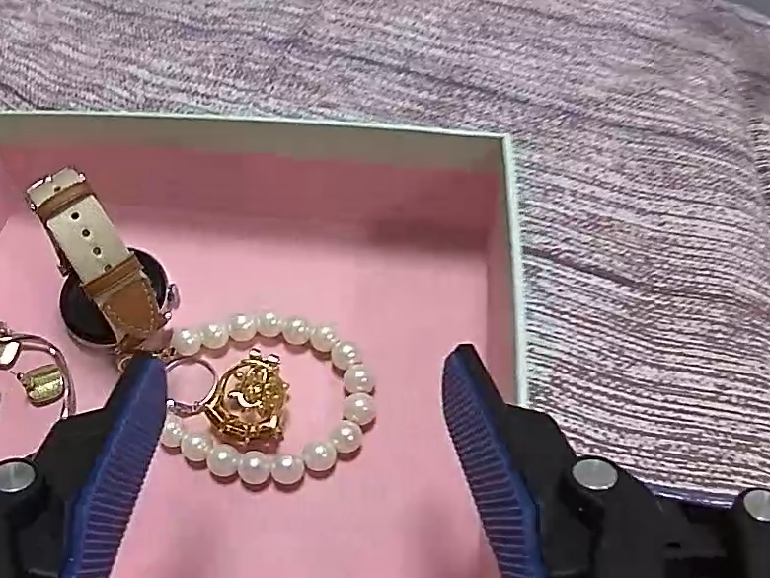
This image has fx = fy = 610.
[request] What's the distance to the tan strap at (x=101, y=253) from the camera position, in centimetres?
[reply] Approximately 16.0 cm.
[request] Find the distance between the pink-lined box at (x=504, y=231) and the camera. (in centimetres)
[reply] The depth is 16.5 cm.
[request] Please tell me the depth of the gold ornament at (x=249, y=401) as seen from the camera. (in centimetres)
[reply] 17.2 cm from the camera.
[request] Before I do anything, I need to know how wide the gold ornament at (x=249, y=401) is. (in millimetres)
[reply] Approximately 23 mm.
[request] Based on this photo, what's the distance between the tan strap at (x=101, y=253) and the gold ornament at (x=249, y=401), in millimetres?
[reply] About 61 mm, straight-line.
